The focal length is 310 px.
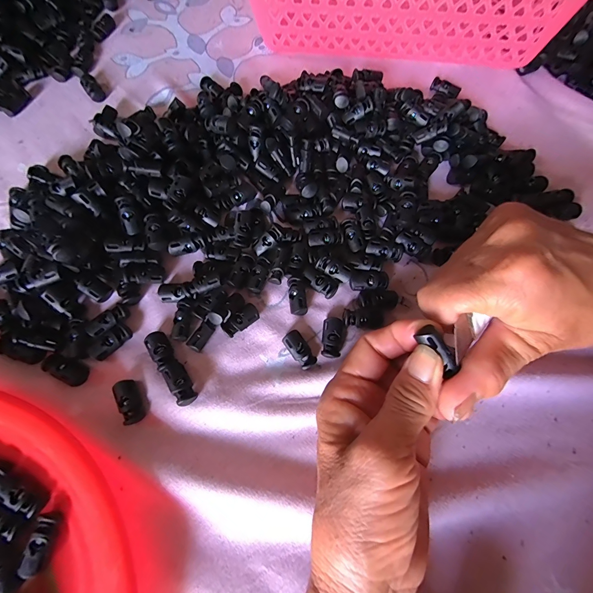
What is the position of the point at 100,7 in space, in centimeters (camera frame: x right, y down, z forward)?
(-20.1, -29.6, 31.8)

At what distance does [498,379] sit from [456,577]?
5.06 inches

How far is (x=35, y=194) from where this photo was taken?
22.8cm

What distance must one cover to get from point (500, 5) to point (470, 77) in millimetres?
61

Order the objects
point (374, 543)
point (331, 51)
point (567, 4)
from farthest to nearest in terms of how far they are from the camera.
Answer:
point (331, 51) > point (567, 4) > point (374, 543)

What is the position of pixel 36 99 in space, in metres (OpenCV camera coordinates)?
(-0.241, -0.182, 0.288)

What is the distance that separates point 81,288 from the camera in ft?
0.719

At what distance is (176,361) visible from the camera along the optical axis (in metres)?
0.212

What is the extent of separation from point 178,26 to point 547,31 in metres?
0.340

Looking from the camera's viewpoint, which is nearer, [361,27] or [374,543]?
[374,543]

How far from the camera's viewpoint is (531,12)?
0.240 meters

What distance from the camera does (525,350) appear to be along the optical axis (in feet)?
0.508

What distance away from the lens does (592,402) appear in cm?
21.1

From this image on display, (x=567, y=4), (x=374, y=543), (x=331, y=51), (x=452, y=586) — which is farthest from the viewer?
(x=331, y=51)

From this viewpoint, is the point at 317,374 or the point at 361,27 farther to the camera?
the point at 361,27

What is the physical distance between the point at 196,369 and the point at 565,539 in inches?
9.85

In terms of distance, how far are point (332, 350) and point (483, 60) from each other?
1.002ft

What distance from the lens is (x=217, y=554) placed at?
18.0 cm

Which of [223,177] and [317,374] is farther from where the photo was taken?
[223,177]

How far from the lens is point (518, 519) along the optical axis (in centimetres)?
18.7

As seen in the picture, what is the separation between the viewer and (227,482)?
18.5cm

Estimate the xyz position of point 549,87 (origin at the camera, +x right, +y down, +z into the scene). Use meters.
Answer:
(0.244, -0.201, 0.298)

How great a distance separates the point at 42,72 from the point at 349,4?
287 mm
